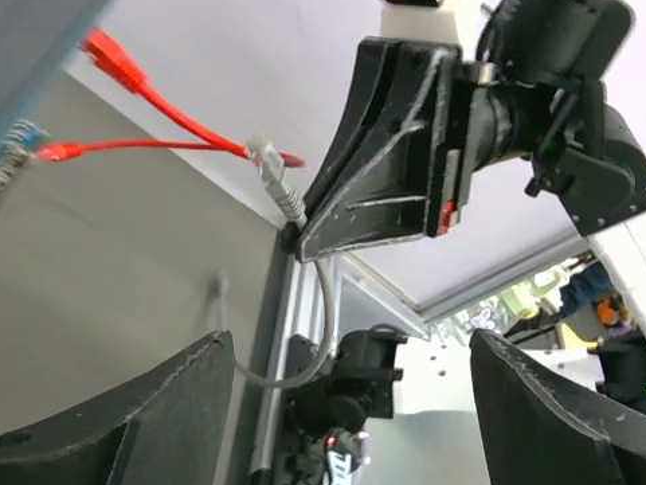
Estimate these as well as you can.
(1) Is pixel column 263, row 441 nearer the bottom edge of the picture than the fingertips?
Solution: yes
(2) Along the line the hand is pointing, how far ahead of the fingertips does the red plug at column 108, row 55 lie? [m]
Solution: 0.134 m
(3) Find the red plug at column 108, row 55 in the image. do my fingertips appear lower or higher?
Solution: lower
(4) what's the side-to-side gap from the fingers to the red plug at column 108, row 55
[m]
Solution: 0.105 m left
